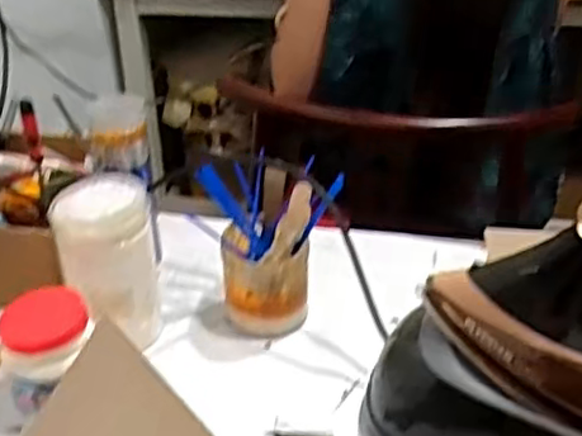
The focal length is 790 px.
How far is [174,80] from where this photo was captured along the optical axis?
193.3 cm

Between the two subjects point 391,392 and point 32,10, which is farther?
point 32,10

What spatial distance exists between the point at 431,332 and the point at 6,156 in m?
0.533

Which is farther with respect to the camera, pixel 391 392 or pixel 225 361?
pixel 225 361

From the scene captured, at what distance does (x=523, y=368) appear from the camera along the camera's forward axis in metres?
0.578

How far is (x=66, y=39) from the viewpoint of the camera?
1.567 m

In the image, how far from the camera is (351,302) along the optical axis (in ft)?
2.593

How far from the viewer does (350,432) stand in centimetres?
65.1

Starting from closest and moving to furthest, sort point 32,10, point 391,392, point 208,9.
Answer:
point 391,392 → point 32,10 → point 208,9

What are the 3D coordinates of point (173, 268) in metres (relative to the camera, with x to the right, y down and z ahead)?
(-0.125, 0.053, 0.834)

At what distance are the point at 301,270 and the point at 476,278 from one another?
19.8cm

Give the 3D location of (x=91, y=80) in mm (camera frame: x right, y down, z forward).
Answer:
(-433, -299, 1709)

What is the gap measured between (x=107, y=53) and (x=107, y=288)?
3.726 feet

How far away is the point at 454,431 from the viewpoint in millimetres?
635

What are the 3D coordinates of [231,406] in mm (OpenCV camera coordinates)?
(-51, 160, 669)

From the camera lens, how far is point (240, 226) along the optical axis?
758 mm

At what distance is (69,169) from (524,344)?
54.3 centimetres

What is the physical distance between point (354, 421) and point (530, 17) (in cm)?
76.2

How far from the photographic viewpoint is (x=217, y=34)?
1.887 metres

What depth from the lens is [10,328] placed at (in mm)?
616

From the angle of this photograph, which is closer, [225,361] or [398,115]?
[225,361]

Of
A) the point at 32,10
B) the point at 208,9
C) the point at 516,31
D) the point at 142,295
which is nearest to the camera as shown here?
the point at 142,295

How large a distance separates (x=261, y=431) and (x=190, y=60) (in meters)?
1.399
